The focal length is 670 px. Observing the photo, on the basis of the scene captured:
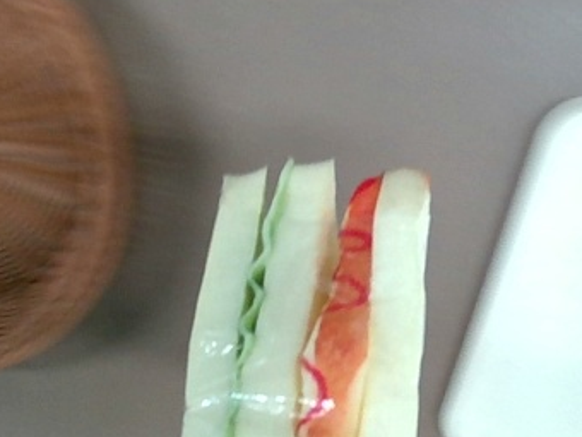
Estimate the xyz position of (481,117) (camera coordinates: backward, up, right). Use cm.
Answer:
(-41.9, 6.5, 12.3)

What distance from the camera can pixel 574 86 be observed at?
1.333ft

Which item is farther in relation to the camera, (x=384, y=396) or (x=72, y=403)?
(x=72, y=403)

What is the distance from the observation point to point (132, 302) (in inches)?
18.92

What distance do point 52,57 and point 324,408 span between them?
14.92 inches

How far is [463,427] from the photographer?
18.15 inches

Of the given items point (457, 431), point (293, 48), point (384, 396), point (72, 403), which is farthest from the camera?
point (72, 403)

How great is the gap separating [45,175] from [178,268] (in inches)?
4.04

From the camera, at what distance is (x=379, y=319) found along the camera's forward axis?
0.12 meters

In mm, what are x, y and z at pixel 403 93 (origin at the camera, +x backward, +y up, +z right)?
(-425, 79, 72)

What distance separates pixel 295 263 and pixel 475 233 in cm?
32.3

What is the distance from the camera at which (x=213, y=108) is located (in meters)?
0.45

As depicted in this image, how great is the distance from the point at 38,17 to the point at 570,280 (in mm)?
368

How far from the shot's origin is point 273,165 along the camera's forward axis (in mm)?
446

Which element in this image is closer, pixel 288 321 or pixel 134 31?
pixel 288 321

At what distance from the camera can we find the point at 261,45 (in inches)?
17.05

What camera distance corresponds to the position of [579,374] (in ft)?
1.44

